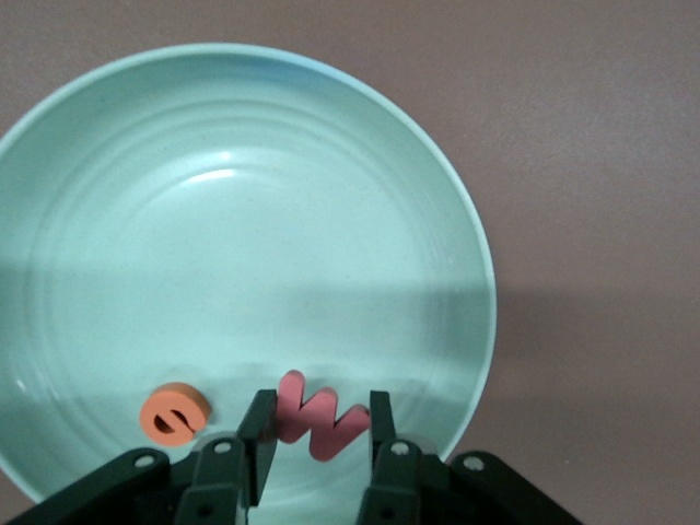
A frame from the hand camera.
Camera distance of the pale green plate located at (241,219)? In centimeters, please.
around 17.2 cm
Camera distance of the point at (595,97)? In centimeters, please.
around 18.3 cm
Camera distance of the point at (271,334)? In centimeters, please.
around 18.0 cm
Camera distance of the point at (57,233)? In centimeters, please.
around 16.2 cm
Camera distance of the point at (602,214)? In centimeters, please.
around 19.0 cm
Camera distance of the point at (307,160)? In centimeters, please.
around 17.0 cm
